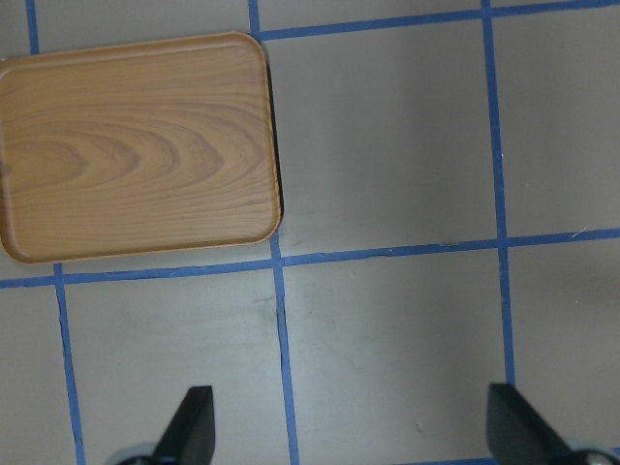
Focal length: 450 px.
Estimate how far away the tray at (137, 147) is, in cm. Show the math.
True span ≈ 22.2 cm
Edges: (124, 45), (143, 252)
Span in pixels = √((143 − 124)² + (252 − 45)²) = 208 px
Depth = focal length × true span / span in pixels = 450 × 22.2 / 208 = 48.0 cm
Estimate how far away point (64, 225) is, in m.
0.49
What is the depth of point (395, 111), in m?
0.48
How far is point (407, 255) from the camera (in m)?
0.48
